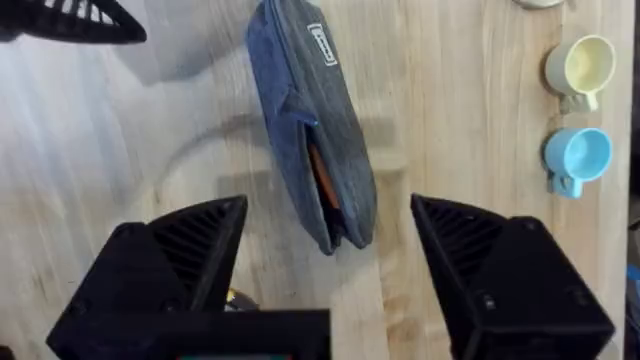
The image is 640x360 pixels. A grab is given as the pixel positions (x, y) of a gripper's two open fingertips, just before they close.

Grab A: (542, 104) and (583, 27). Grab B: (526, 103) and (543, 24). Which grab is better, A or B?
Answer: A

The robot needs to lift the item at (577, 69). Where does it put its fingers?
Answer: [[563, 119], [565, 32]]

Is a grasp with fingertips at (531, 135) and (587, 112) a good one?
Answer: No

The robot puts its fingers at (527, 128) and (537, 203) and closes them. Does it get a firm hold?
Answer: No

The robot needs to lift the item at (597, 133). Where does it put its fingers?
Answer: [[548, 123], [554, 198]]

